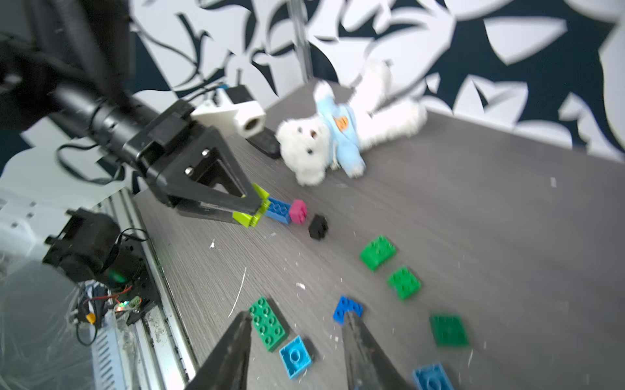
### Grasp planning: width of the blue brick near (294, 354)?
1.3in

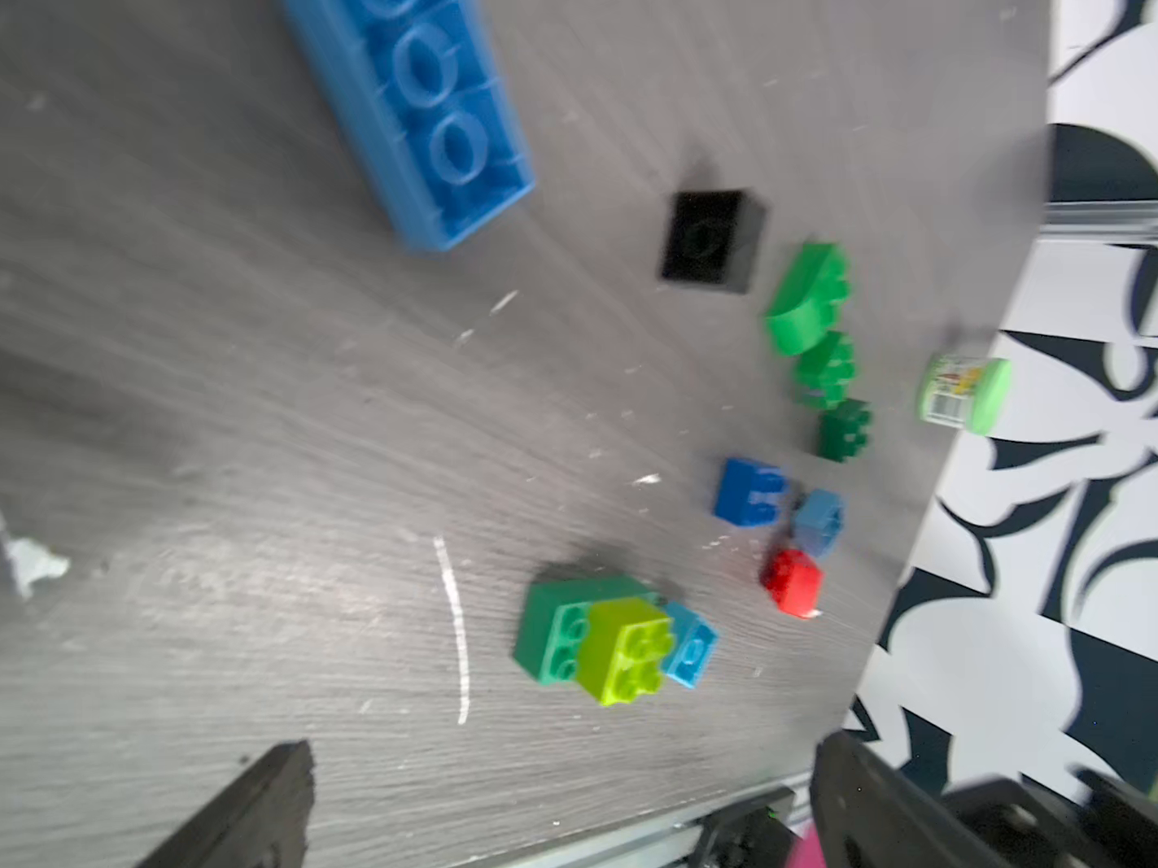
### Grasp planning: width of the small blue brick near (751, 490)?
1.4in

